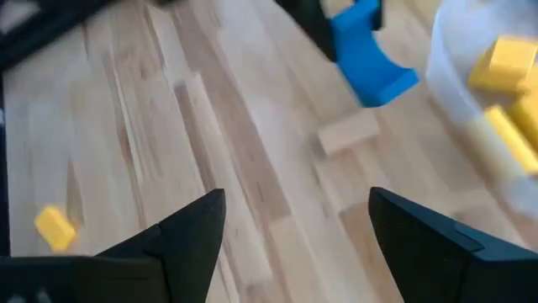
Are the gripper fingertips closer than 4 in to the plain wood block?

nope

